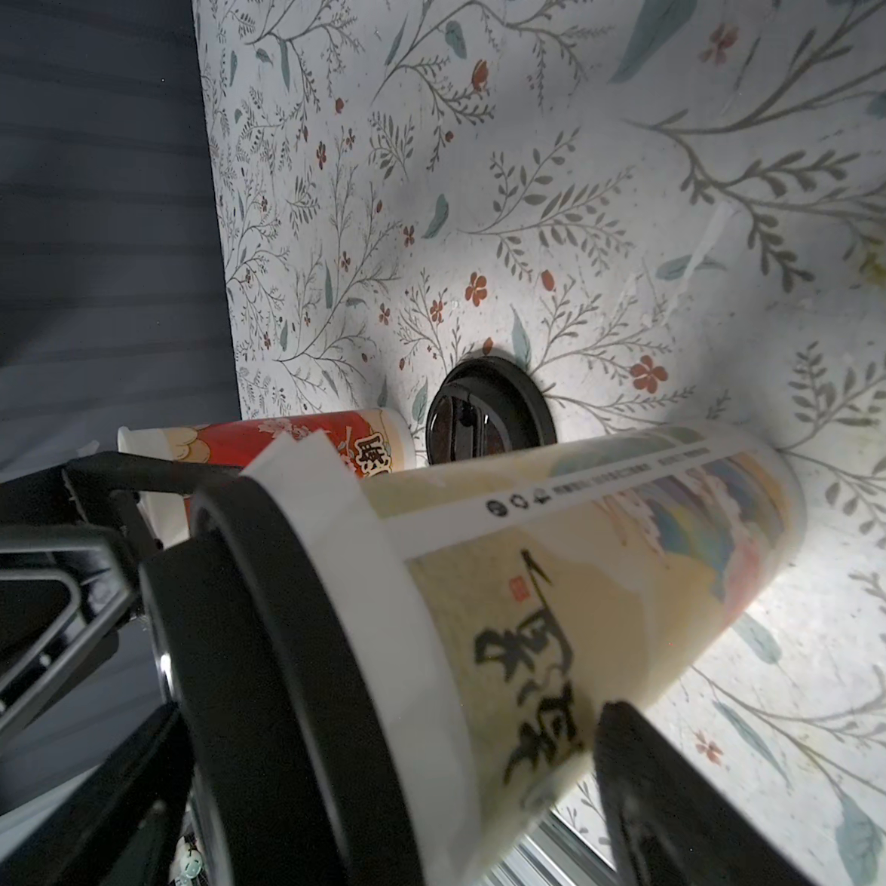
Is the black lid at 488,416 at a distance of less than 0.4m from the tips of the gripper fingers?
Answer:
yes
